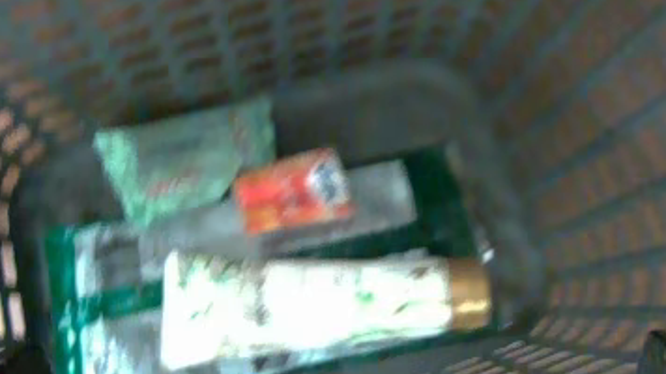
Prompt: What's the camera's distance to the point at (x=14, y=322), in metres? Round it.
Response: Roughly 0.40 metres.

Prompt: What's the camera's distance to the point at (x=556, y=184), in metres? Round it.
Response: Roughly 0.39 metres.

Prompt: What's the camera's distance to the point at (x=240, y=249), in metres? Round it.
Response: Roughly 0.43 metres.

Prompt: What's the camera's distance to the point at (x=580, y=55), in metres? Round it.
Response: Roughly 0.33 metres.

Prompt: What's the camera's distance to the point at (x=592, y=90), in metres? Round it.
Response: Roughly 0.33 metres.

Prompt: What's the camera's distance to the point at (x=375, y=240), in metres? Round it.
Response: Roughly 0.44 metres.

